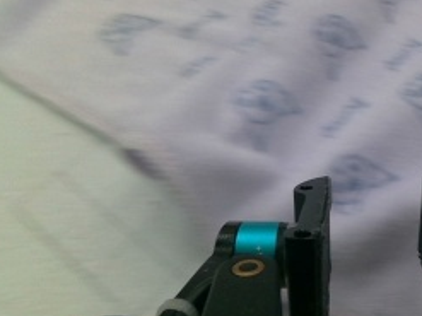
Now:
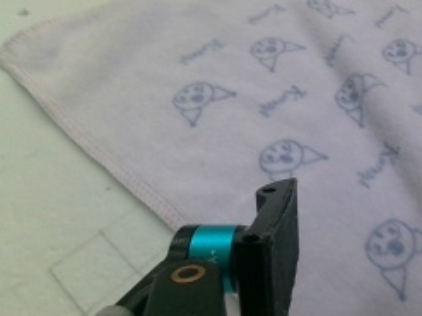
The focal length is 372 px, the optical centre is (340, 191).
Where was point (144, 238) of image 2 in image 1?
[101, 176]
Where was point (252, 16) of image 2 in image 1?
out of view
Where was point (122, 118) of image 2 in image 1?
[71, 69]
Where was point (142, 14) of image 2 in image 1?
out of view
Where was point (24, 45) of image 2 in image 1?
out of view
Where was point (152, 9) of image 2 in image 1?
out of view
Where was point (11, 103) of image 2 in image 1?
out of view
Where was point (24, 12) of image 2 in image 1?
out of view
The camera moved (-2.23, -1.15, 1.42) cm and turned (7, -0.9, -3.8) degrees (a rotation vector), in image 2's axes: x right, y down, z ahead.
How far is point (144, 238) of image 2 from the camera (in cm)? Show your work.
In image 1: (101, 176)
Lens distortion: small
Corrected for the turn = (101, 176) rotated by (-7, 0.9, 3.8) degrees = (109, 206)
Parallax in x = 109 - 144 = -35 px
Pixels from centre = 109 - 340 = -231 px
Depth = (focal length * move right - pixels from centre * move ahead) / parallax = (372 * (-2.23) - (-231) * 1.42) / (-35) = (-829.56 - (-328.02)) / (-35) = -501.54 / (-35) = 14.3 cm
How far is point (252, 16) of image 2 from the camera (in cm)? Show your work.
In image 1: out of view, so can't triangulate
Depth by eye: about 22.7 cm
